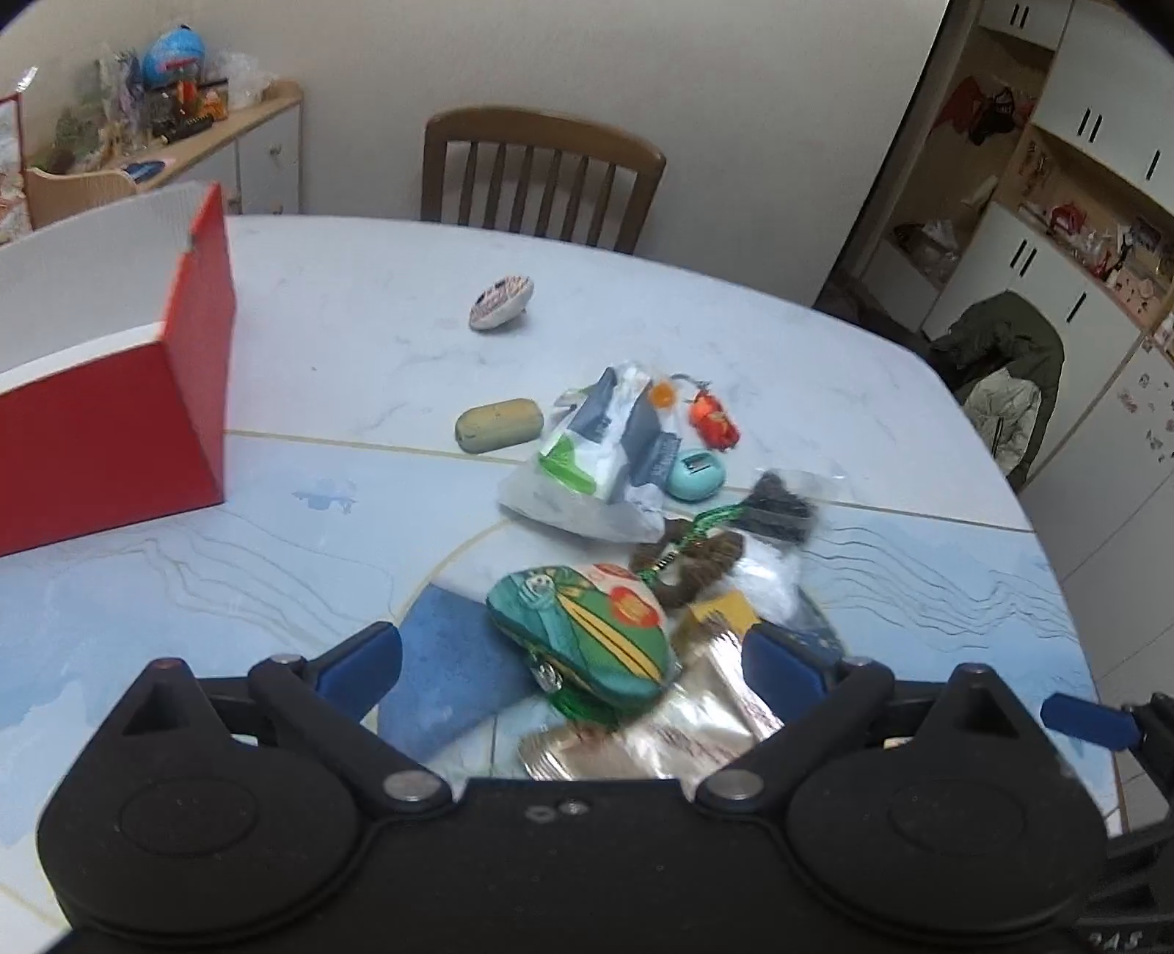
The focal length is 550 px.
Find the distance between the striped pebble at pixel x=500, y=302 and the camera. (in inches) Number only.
14.5
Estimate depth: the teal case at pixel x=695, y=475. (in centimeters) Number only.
31.7
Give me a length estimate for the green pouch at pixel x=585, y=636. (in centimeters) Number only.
7.6
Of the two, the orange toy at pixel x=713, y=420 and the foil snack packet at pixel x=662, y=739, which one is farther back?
orange toy
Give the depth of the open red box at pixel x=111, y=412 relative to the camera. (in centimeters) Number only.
17.5
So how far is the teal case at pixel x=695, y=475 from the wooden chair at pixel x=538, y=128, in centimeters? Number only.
88.7
